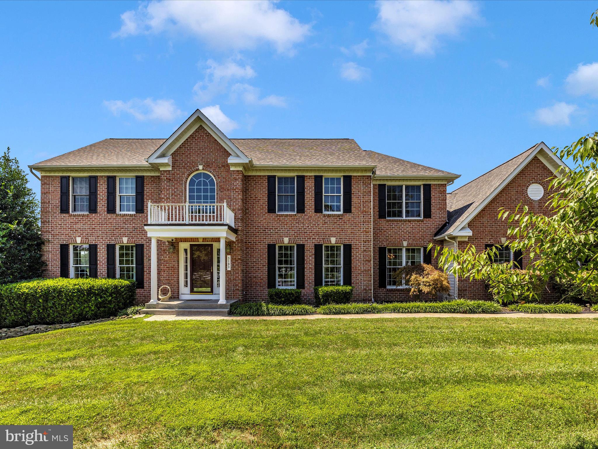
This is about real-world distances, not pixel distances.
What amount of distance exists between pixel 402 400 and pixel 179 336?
622cm

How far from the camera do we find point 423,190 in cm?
1666

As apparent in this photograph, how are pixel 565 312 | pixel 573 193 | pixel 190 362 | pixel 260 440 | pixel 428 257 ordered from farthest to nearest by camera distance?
1. pixel 428 257
2. pixel 565 312
3. pixel 190 362
4. pixel 260 440
5. pixel 573 193

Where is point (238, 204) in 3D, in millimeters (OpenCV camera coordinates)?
(-2608, -869, 15094)

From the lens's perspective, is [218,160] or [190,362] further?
[218,160]

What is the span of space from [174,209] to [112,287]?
3859mm

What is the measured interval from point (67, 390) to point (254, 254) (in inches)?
404

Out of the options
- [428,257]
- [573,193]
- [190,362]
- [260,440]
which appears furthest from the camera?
[428,257]

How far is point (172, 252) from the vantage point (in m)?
15.2

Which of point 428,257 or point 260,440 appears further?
point 428,257

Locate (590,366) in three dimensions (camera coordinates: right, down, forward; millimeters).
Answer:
(5585, 2716, 6750)

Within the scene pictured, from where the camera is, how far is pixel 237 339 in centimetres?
889

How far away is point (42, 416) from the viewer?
189 inches

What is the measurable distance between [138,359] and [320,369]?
385cm

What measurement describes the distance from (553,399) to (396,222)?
11682 millimetres

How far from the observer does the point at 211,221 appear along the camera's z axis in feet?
47.6

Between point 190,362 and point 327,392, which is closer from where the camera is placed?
point 327,392

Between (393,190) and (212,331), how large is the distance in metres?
10.7

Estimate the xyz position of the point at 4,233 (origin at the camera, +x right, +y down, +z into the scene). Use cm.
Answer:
(-1216, 37, 1455)

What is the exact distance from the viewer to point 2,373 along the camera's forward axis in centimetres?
670

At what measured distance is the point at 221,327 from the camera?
34.1 feet

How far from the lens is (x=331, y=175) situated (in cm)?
1587

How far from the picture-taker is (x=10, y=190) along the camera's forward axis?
1539 centimetres
